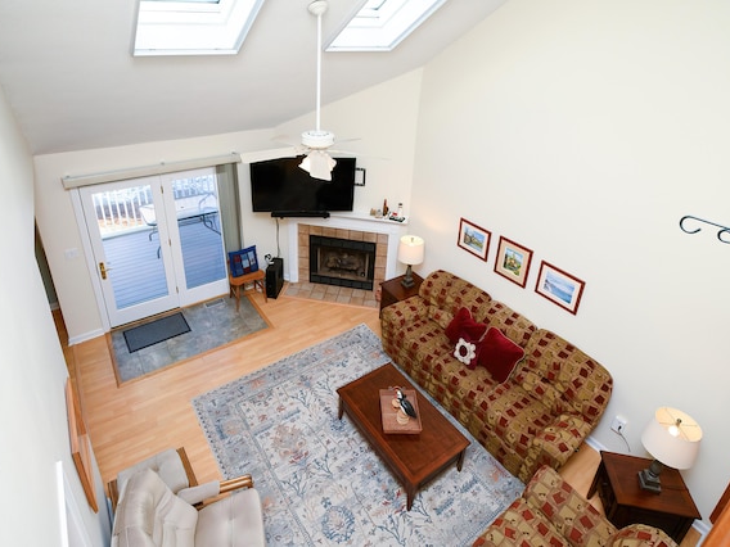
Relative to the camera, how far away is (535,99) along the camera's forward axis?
453 cm

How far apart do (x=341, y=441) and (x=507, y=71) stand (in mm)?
4116

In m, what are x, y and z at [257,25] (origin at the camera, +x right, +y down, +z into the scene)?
(-0.77, -1.79, 3.41)

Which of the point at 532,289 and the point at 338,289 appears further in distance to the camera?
the point at 338,289

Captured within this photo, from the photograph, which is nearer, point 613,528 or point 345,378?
point 613,528

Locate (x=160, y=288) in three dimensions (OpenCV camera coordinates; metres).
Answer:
(-3.00, 0.22, 6.94)

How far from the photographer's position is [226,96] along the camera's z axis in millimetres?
4637

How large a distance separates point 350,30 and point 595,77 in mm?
2219

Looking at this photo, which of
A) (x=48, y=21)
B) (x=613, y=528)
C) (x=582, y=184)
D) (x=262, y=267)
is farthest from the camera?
(x=262, y=267)

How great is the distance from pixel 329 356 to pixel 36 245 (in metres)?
4.06

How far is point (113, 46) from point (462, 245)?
4.13 m

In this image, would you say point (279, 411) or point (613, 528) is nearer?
point (613, 528)

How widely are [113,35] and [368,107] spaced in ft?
11.7

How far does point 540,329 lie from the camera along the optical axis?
510 cm

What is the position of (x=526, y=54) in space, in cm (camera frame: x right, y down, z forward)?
(155, -210, 449)

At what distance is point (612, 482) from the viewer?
3.90 meters

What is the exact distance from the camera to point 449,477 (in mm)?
4536

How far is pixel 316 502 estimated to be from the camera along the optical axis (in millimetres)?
4292

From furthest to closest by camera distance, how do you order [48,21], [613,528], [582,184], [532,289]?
[532,289]
[582,184]
[613,528]
[48,21]

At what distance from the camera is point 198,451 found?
4754 millimetres

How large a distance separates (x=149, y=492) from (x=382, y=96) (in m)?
4.91

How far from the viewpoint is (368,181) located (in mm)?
6559

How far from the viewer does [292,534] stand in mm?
4036
